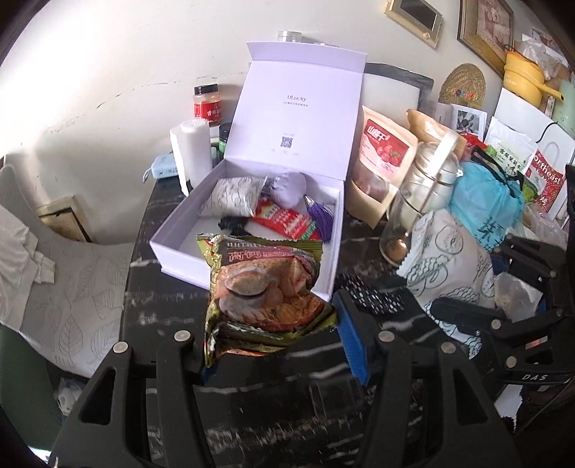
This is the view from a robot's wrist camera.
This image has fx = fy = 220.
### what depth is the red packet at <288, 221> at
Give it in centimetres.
Roughly 39.3 centimetres

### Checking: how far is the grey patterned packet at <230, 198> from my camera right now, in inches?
Roughly 14.6 inches

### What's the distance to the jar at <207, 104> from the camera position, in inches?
Roughly 19.7 inches

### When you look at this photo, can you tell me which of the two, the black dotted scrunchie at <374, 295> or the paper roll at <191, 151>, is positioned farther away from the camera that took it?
The paper roll

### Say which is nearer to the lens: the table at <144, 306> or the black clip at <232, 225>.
The table

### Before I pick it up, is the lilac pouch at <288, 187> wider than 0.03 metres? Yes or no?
Yes

